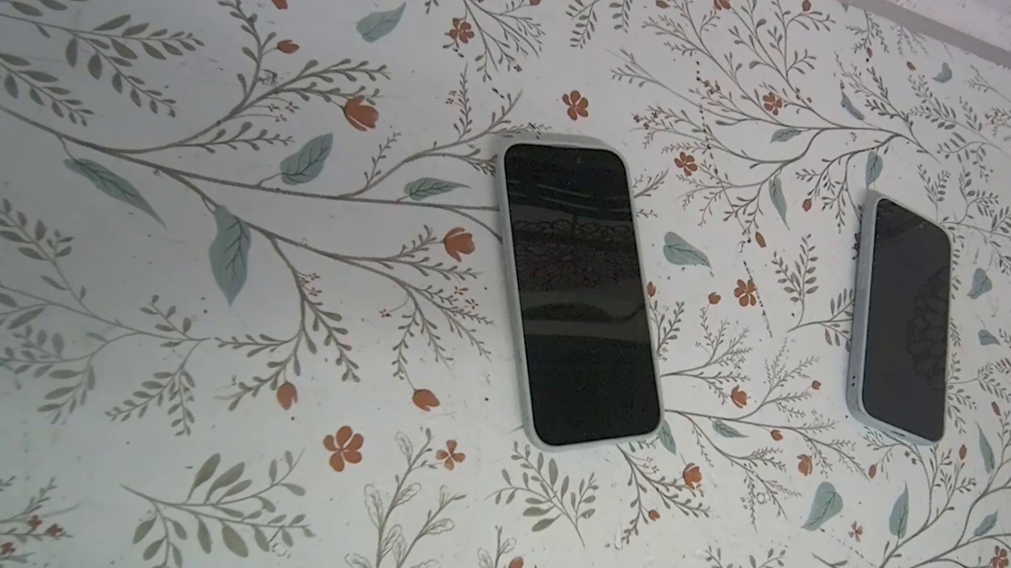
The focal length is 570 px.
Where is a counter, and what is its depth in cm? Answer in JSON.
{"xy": [71, 384], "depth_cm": 21.7}
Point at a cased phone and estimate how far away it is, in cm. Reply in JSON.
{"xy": [576, 296], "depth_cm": 29.0}
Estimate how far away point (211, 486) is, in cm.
22.7
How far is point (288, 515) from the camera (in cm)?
23.4
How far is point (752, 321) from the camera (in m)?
0.34
